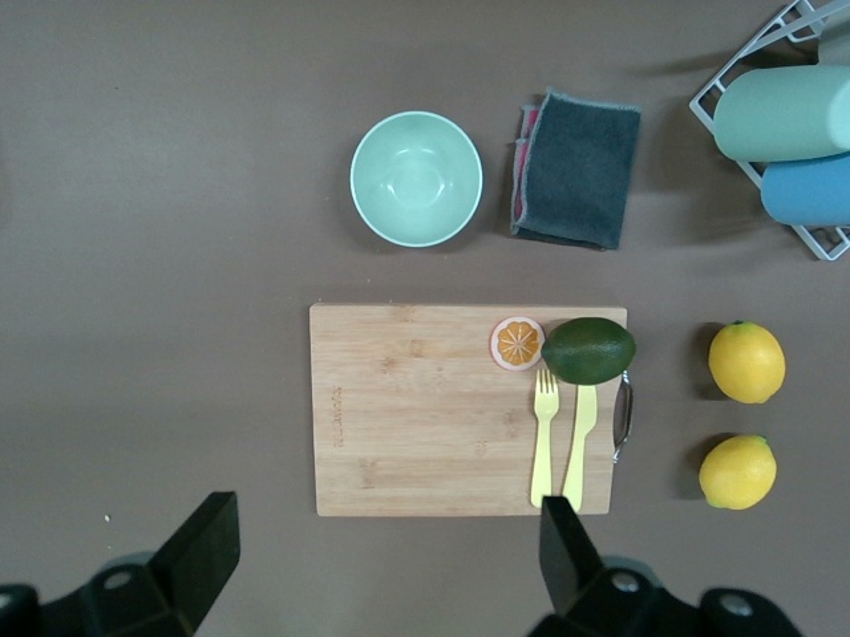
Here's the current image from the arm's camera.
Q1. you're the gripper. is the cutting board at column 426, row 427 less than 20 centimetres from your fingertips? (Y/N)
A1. N

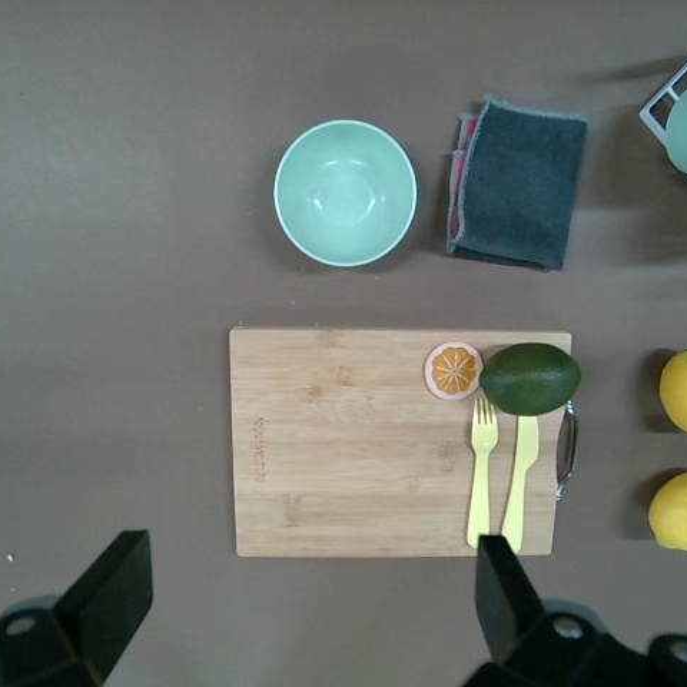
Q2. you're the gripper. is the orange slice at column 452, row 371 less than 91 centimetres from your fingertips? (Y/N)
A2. Y

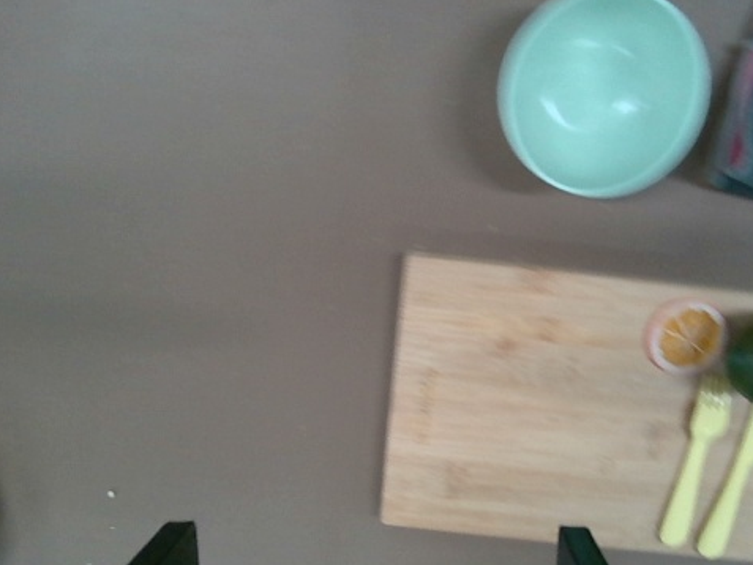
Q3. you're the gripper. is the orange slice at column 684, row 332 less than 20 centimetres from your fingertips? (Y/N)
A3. N

